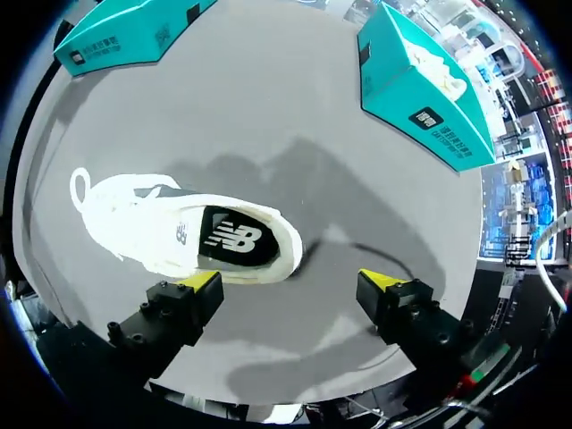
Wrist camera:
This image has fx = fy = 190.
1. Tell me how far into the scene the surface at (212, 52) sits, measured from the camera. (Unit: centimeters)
24.0
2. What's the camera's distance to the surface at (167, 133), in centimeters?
22.0
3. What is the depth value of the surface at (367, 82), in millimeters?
283
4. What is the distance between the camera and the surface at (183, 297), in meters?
0.067
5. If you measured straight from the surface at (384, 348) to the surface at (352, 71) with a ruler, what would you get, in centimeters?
58.8
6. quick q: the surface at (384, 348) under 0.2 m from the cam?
no
